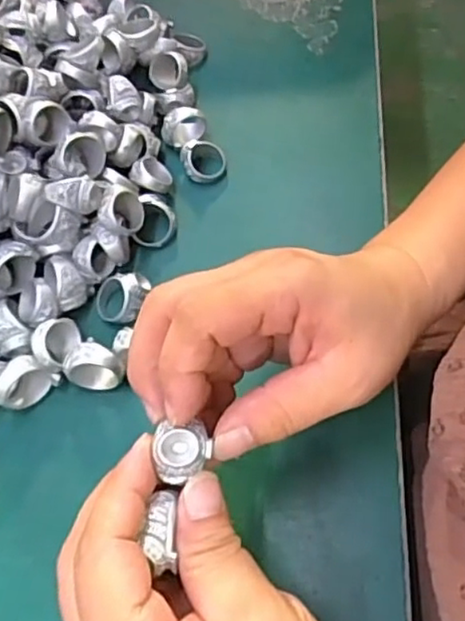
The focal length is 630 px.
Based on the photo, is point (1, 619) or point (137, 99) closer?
point (1, 619)

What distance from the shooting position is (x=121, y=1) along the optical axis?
0.420 metres

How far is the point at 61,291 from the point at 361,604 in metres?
0.202

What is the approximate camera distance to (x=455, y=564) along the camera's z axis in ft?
0.741

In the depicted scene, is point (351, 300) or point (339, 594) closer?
point (351, 300)

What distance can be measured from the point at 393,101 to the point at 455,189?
1063mm

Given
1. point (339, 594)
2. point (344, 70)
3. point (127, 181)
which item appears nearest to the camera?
point (339, 594)

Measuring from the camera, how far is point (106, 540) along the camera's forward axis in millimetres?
215

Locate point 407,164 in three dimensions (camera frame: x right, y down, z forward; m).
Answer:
(0.342, -0.289, 1.171)

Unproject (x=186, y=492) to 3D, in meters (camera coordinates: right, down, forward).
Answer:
(-0.014, 0.060, 0.236)

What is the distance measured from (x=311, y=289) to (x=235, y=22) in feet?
0.929

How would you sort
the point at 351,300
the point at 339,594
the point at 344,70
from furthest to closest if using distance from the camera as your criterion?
the point at 344,70 > the point at 339,594 > the point at 351,300

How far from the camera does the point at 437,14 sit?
1346 mm

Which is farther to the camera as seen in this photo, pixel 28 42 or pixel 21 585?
pixel 28 42

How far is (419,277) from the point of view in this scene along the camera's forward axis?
10.28 inches

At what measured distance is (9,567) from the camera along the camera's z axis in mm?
312

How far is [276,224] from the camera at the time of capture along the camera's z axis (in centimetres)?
36.2

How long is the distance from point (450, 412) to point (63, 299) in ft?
0.675

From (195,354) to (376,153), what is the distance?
0.202 meters

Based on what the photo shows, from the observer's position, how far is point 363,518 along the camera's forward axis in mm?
292

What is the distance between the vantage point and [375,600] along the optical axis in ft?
0.910

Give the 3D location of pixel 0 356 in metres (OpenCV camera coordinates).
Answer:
(-0.114, 0.019, 0.342)

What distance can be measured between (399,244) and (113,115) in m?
0.193
